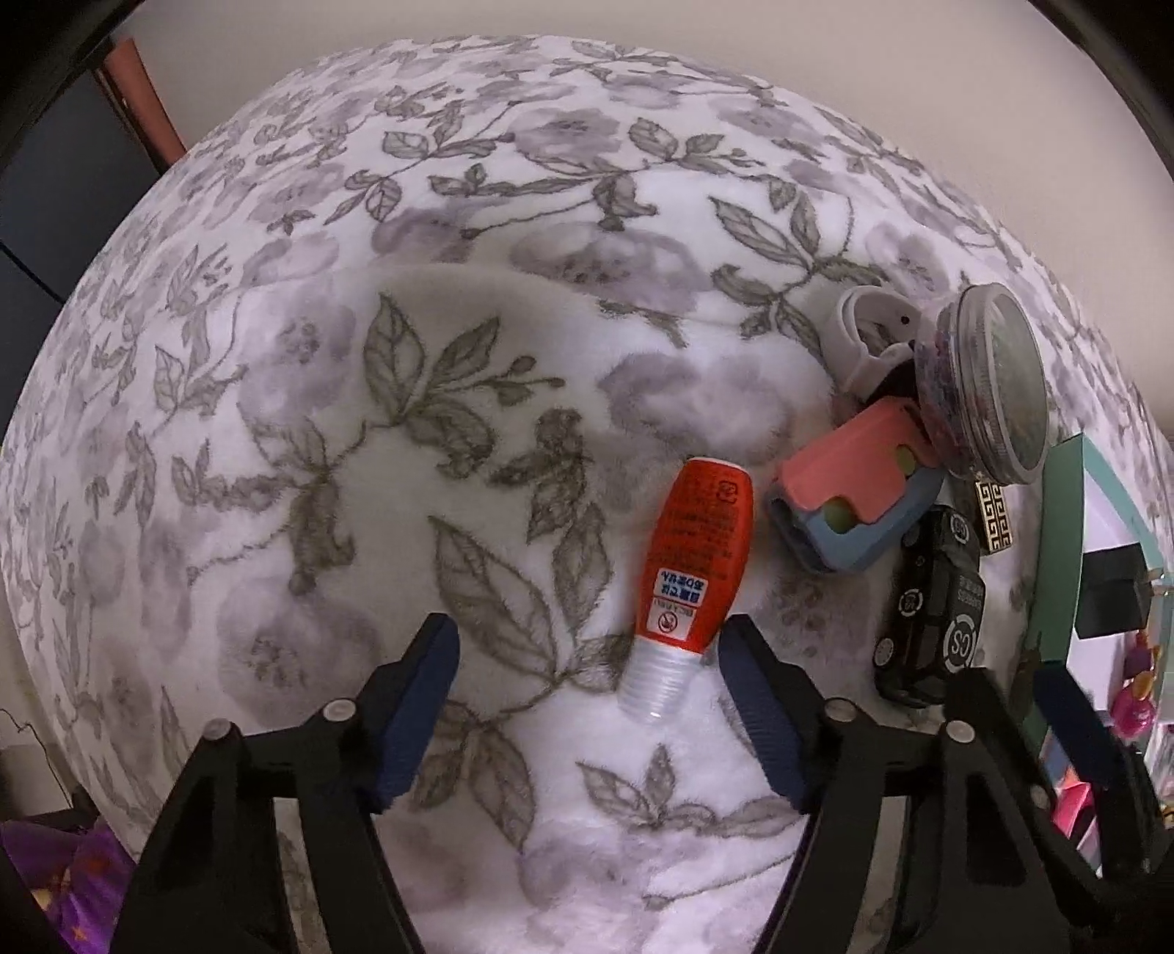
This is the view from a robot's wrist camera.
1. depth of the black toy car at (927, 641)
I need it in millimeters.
107 mm.
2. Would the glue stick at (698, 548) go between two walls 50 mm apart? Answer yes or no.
Yes.
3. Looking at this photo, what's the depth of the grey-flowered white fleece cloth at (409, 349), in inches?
6 in.
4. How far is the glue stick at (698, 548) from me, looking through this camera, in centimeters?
12 cm.
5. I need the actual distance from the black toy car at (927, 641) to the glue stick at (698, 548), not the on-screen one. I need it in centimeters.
8 cm.
